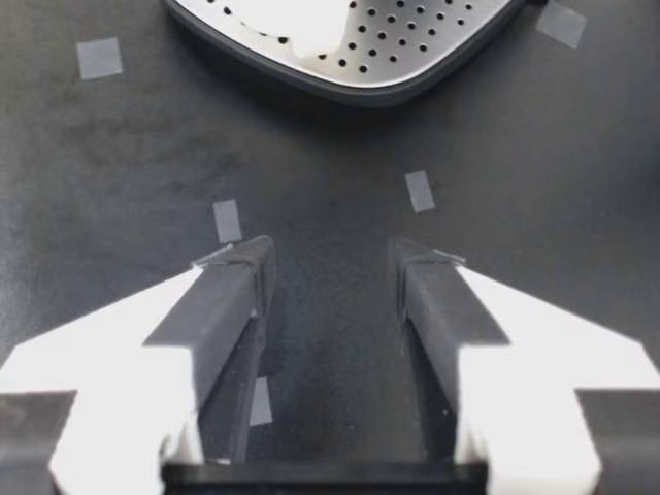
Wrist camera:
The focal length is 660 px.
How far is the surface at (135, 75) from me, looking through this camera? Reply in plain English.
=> 30.9 centimetres or so.
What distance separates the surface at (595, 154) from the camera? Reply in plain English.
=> 31.5 centimetres, roughly.
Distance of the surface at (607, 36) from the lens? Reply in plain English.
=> 32.9 centimetres or so.
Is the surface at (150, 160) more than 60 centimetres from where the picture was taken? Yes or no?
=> No
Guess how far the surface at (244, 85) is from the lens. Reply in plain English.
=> The camera is 31.2 centimetres from the surface at (244, 85).
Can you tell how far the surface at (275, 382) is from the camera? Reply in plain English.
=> It's roughly 28.3 centimetres from the lens.
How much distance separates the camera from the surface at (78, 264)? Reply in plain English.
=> Roughly 28.8 centimetres from the viewpoint.
